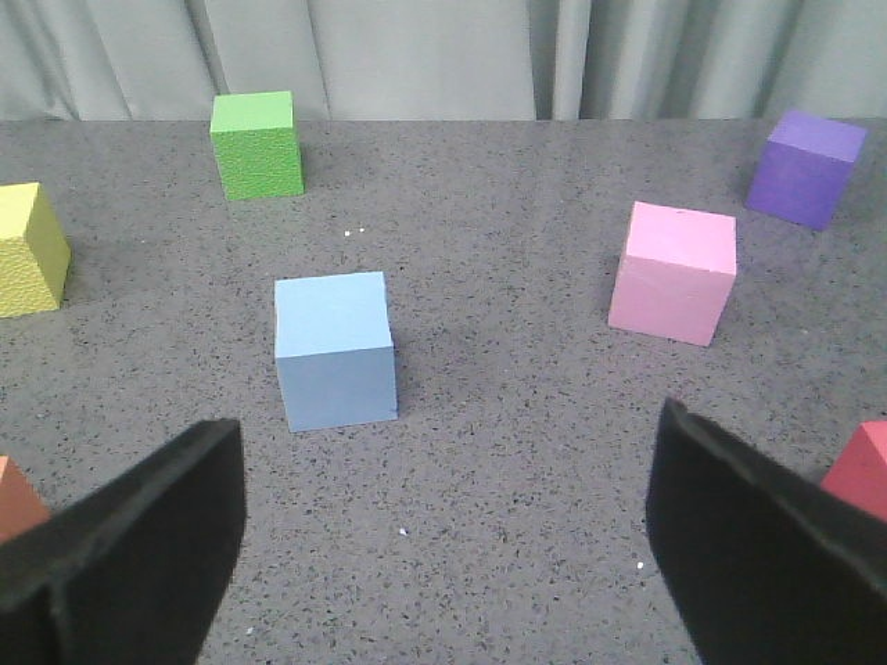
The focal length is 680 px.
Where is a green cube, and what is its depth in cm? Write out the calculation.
Position in the image: (254, 135)
Edge pixels: (251, 95), (260, 196)
Size in pixels = √((260 - 251)² + (196 - 95)²) = 101 px
Actual size ≈ 8.0 cm
Depth = focal length × actual size / size in pixels = 680 × 8.0 / 101 = 53.9 cm
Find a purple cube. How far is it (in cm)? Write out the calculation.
Position in the image: (811, 151)
Edge pixels: (788, 219), (822, 118)
Size in pixels = √((822 - 788)² + (219 - 118)²) = 107 px
Actual size ≈ 8.1 cm
Depth = focal length × actual size / size in pixels = 680 × 8.1 / 107 = 51.5 cm
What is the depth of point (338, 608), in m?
0.304
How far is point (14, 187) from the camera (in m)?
0.445
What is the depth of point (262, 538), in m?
0.329
